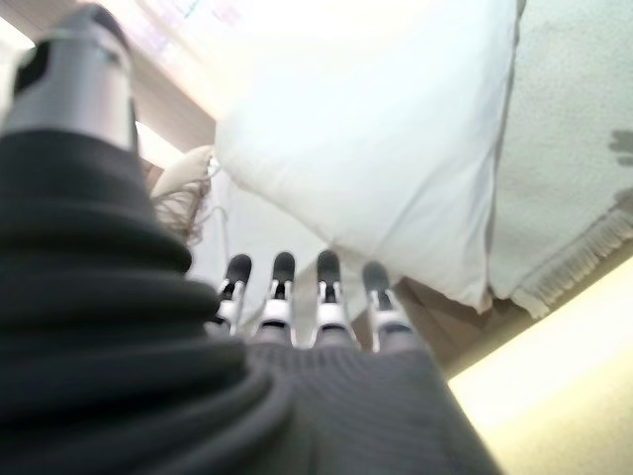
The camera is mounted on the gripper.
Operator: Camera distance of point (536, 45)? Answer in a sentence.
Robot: Point (536, 45) sits about 18.6 inches away.
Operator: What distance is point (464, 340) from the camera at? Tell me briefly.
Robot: Somewhere near 20.0 inches.
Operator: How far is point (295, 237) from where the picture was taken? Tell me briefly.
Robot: 26.0 inches from the camera.
